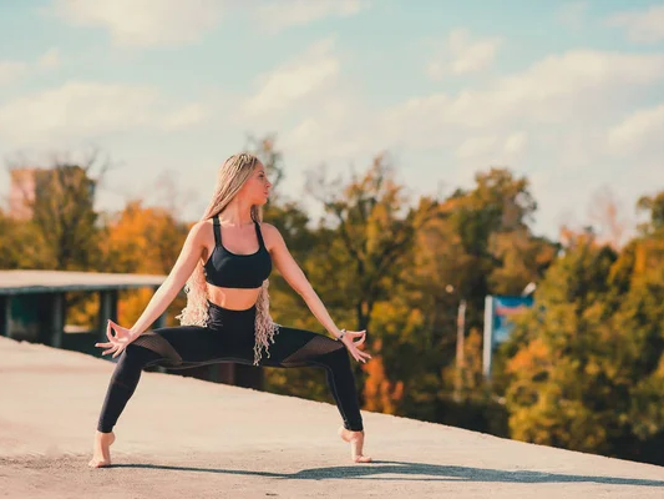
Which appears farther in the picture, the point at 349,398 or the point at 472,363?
the point at 472,363

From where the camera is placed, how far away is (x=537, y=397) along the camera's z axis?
6429cm

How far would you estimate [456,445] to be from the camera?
7.31 metres

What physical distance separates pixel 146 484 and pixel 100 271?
65213 mm

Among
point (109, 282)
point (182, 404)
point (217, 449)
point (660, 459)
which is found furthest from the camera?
point (660, 459)

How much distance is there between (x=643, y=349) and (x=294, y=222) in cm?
1963

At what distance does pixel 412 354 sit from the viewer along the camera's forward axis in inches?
2619

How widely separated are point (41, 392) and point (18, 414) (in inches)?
52.3

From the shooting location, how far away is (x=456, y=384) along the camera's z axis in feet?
226

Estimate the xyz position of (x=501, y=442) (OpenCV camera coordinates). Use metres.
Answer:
(1.07, 1.21, 7.54)

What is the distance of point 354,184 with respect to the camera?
6094 centimetres

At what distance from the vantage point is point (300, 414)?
8.43 meters

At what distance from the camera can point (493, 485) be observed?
5.90m

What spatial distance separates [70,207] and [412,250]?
1937 centimetres

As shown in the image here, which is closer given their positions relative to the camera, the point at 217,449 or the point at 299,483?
the point at 299,483

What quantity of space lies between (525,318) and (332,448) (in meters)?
58.7

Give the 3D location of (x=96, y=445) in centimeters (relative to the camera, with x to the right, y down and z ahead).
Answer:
(-120, 100, 607)

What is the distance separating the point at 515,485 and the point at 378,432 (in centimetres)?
197

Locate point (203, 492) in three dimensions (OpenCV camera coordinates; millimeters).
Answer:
(-589, 1112, 5482)

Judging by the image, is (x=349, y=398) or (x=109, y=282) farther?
(x=109, y=282)

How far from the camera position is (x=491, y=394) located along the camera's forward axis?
68096mm

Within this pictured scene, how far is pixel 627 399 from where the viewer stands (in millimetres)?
61837

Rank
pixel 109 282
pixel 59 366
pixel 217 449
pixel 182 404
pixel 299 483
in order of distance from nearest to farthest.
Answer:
pixel 299 483 → pixel 217 449 → pixel 182 404 → pixel 59 366 → pixel 109 282
